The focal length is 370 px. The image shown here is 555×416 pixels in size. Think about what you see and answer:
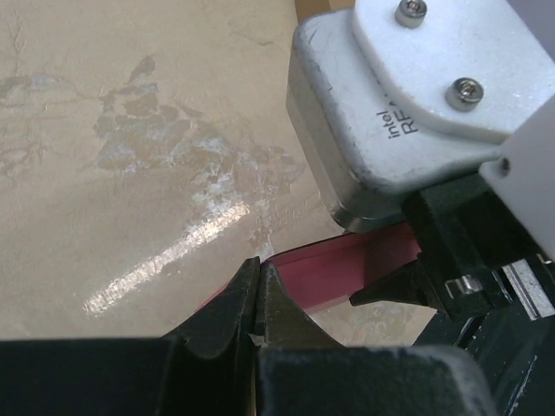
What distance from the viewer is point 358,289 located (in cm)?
19.3

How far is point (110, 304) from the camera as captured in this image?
0.24 m

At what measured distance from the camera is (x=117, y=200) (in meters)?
0.26

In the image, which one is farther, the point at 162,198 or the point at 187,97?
the point at 187,97

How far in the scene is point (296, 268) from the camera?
17.7 cm

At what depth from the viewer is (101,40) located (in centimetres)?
30.6

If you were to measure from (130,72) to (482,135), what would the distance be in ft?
1.01

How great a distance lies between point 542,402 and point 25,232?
449 millimetres

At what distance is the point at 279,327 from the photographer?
0.268ft

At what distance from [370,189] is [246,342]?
41 mm

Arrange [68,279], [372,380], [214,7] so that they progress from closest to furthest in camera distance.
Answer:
[372,380] → [68,279] → [214,7]

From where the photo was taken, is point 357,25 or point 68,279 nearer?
point 357,25

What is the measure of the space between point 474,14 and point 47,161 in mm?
271

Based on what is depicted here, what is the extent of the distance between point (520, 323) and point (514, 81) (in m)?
0.39

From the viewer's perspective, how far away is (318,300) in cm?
18.3

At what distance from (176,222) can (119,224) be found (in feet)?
0.13

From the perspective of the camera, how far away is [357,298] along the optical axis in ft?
0.66

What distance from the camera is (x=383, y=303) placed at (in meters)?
0.32

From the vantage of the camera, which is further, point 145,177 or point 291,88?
point 145,177

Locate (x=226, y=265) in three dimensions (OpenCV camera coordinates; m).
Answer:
(-0.038, 0.043, 0.275)

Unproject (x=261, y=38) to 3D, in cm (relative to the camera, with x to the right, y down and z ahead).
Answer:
(-1.7, -17.6, 37.9)

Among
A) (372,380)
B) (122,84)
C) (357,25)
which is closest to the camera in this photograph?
(372,380)

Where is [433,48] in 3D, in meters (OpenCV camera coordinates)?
(0.028, -0.029, 0.065)
